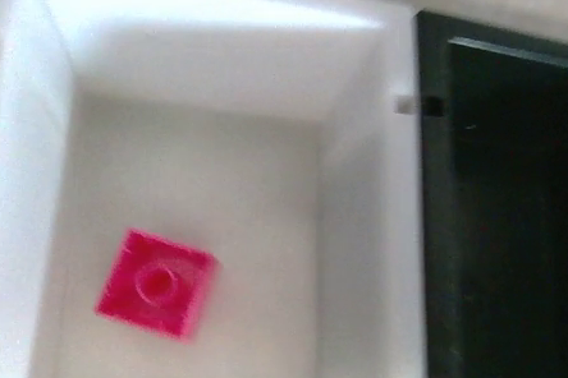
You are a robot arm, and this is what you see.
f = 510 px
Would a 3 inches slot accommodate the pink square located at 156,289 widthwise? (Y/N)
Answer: Y.
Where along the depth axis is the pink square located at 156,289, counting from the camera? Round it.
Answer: Looks like 18 centimetres.
